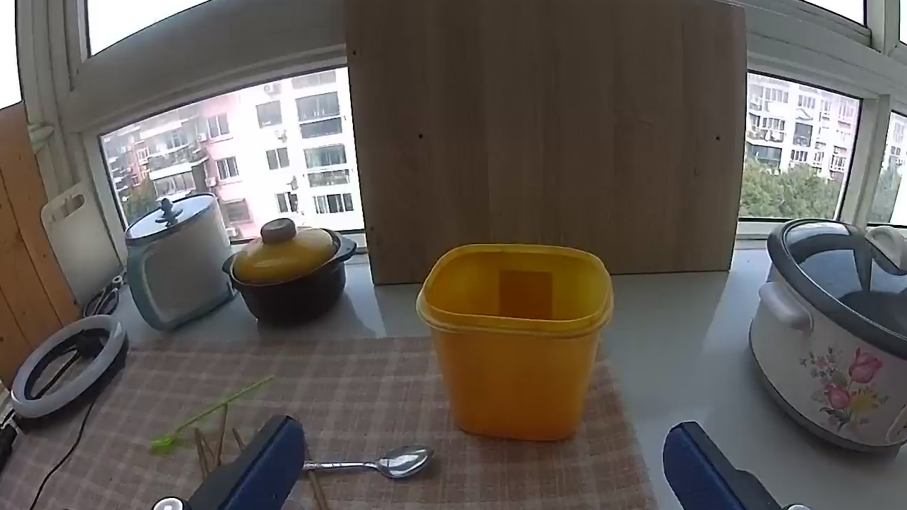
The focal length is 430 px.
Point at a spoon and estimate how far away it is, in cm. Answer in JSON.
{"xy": [404, 462], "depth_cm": 34.4}
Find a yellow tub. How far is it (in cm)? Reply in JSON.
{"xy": [510, 331], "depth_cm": 29.2}
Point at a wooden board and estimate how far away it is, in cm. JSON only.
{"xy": [549, 112], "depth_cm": 51.5}
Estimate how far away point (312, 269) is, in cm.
51.6
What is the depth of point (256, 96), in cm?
59.1
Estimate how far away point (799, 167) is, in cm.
66.3
